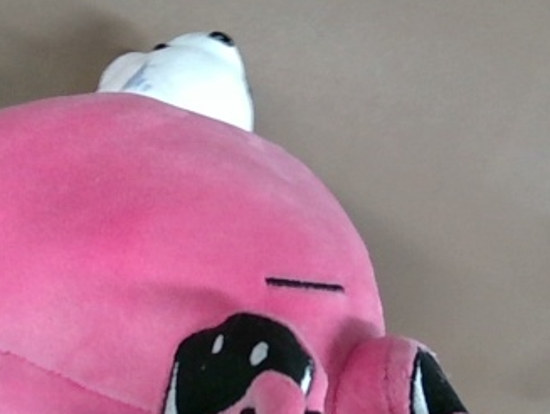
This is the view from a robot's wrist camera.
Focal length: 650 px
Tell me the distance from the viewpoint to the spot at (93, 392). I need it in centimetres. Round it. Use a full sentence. The spot at (93, 392) is at a depth of 18 cm.
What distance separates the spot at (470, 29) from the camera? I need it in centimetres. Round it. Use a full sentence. The z-distance from the camera to the spot at (470, 29) is 64 cm.
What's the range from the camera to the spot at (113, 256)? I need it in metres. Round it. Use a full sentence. The depth of the spot at (113, 256) is 0.19 m.
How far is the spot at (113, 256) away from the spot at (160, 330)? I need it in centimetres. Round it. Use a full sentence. The spot at (160, 330) lies at a distance from the spot at (113, 256) of about 3 cm.
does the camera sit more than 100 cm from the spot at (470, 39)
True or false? false
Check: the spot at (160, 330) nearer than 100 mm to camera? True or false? false
